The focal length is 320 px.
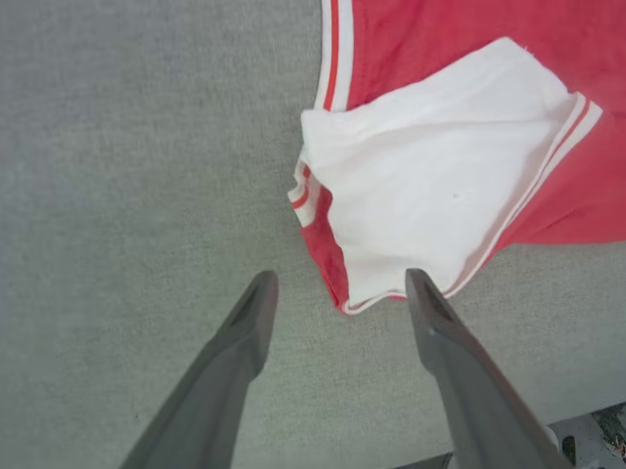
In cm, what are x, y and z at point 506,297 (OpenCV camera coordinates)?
(12.3, 4.1, 19.6)

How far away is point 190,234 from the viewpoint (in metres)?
0.19

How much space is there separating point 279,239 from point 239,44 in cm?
11.3

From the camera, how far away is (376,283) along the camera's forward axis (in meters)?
0.19

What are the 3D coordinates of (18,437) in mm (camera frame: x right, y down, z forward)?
(-165, 114, 190)

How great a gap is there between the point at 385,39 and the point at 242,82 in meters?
0.08

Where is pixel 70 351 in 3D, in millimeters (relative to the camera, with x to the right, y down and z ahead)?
(-133, 64, 188)

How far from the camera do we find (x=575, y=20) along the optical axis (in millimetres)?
170

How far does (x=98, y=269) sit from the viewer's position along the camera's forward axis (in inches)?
7.35

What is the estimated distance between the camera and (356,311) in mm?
189

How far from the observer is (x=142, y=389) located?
0.19m

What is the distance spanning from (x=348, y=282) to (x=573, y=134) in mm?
160

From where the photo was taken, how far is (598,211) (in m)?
0.19

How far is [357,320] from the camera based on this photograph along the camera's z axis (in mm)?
190

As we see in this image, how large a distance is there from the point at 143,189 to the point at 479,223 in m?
0.19

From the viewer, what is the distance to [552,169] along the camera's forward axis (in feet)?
0.57

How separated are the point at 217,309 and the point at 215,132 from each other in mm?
99

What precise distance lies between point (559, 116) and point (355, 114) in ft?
0.40
